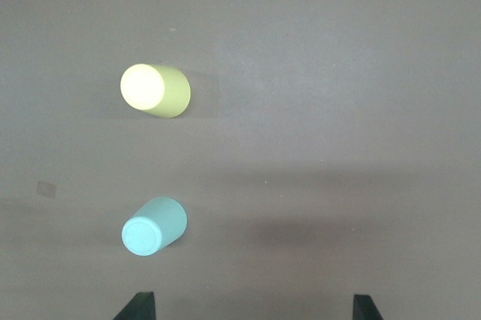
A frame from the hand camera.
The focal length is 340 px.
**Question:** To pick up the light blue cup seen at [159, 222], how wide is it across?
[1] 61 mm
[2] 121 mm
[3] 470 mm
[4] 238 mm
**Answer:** 1

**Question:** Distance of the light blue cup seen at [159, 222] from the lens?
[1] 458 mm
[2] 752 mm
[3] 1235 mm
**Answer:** 1

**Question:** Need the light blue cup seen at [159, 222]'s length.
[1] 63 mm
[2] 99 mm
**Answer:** 2

